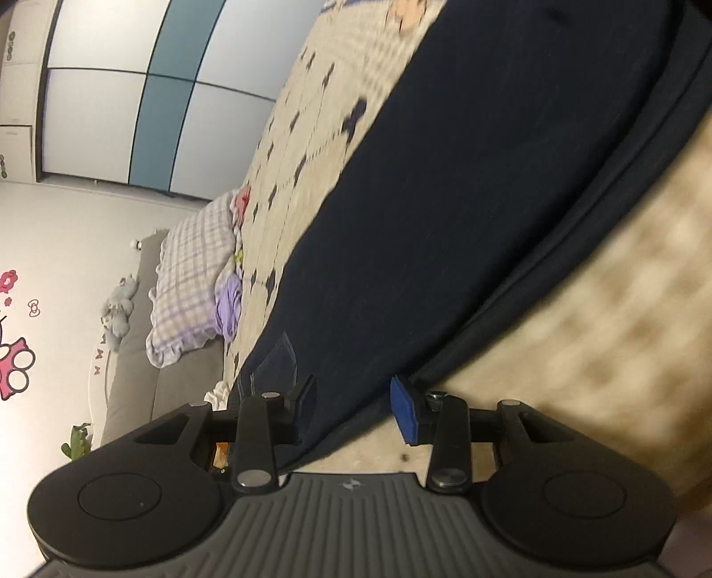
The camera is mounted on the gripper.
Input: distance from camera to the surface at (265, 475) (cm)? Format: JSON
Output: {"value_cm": 5.7}
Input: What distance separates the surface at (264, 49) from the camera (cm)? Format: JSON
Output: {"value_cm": 126.4}
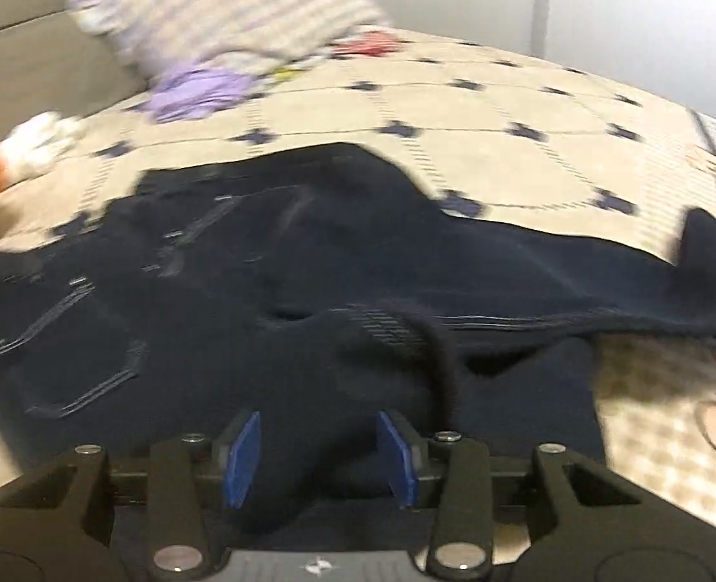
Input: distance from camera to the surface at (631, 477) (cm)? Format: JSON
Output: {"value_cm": 24.4}
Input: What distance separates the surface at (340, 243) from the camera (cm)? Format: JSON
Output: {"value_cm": 36.1}
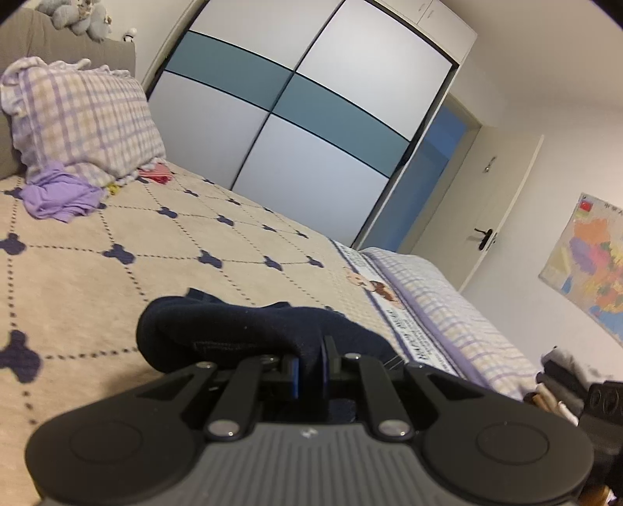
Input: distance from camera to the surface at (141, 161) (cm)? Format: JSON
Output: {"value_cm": 73.1}
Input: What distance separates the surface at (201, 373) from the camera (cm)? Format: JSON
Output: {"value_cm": 8.4}
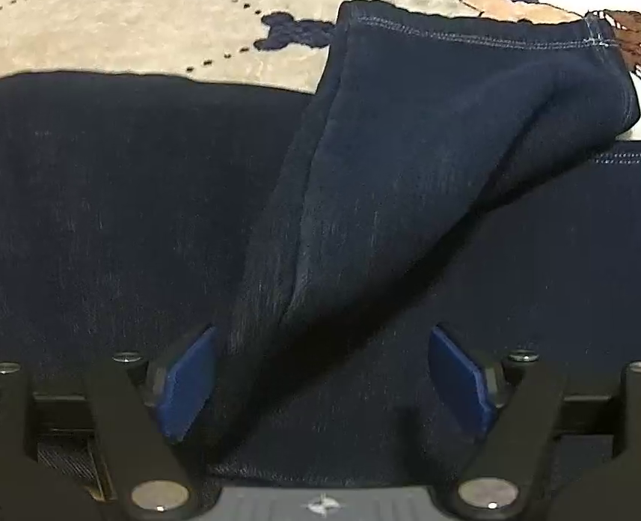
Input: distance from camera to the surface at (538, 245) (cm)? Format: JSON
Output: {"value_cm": 23.6}
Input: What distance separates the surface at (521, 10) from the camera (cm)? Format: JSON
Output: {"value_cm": 40.3}
